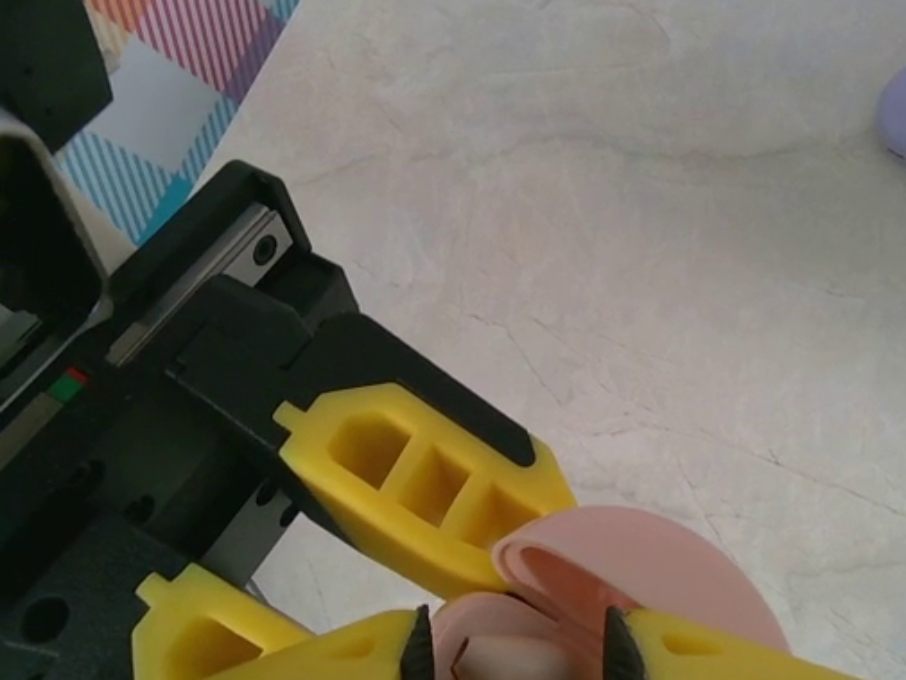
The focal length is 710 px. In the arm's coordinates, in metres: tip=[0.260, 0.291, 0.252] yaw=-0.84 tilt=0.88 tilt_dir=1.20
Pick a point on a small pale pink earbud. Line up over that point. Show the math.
Small pale pink earbud: pixel (512, 675)
Spot straight below the gripper: (528, 645)
Offset right in the picture ≈ -0.002 m
Offset up in the picture ≈ -0.004 m
Picture right, in the arm's axes = (cos(yaw), sin(yaw)) = (cos(-0.84), sin(-0.84)) = (0.667, -0.745)
Picture up, in the arm's axes = (-sin(yaw), cos(yaw)) = (0.745, 0.667)
Move = offset right × picture right + offset up × picture up = -0.002 × (0.667, -0.745) + (-0.004) × (0.745, 0.667) = (-0.004, -0.001) m
Goal = tip + move = (0.260, 0.291) + (-0.004, -0.001) = (0.256, 0.290) m
Length of the move = √((-0.004)² + (-0.001)²) = 0.004 m
Lined up to begin with (within 0.02 m)? 0.004 < 0.02, so yes
